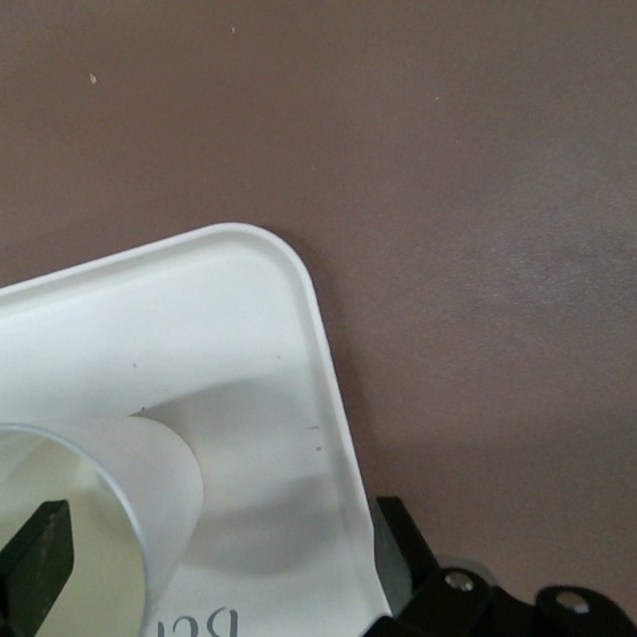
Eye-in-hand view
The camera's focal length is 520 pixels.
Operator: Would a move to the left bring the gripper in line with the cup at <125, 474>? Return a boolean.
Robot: true
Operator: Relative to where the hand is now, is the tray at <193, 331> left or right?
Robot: left
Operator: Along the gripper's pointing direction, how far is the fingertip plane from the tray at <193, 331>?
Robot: 5.2 cm
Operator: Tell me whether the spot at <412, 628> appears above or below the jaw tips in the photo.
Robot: below
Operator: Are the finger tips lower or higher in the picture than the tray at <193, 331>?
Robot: lower
